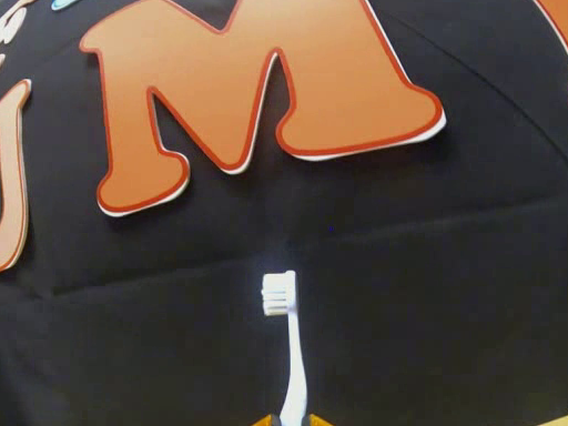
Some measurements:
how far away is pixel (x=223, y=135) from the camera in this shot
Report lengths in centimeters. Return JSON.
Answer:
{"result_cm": 34.6}
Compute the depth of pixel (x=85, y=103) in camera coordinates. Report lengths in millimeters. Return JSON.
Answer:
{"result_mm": 388}
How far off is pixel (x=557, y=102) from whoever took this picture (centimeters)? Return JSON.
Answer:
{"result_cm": 26.8}
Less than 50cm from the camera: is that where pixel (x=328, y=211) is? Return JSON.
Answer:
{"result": true}
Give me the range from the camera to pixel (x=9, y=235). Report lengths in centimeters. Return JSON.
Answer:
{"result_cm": 43.2}
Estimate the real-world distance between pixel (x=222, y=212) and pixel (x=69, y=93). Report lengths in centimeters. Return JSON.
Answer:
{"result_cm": 29.8}
